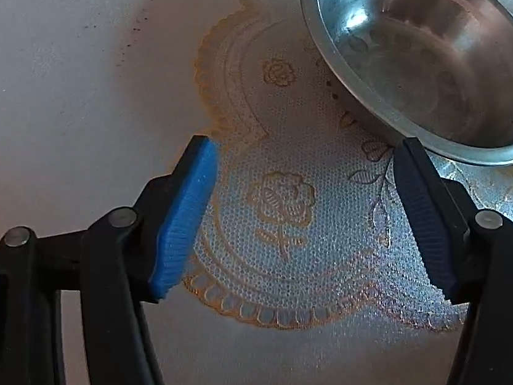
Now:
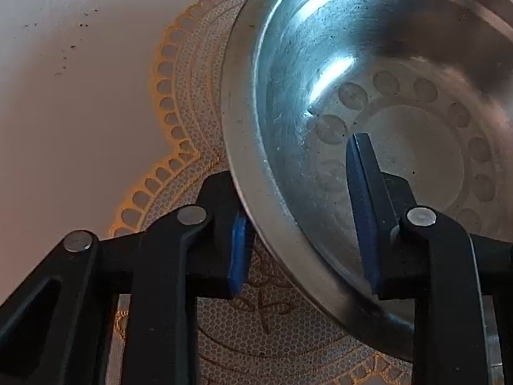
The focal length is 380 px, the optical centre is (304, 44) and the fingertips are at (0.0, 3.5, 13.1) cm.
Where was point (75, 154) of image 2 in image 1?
[136, 127]
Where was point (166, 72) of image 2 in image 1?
[205, 68]
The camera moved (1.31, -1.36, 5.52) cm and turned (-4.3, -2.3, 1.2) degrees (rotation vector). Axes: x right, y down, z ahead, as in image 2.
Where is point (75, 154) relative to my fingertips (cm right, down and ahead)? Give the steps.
In image 1: (136, 127)
Lens distortion: too large to triangulate
Depth by eye: about 12.3 cm
Right of the camera: about -8.9 cm
Down from the camera: about 4.3 cm
From the fingertips = (right, down, depth) - fingertips = (-8.9, 4.3, 12.3) - (0.0, 3.5, 13.1) = (-8.9, 0.8, -0.8) cm
Would the fingertips close on that exact spot? no
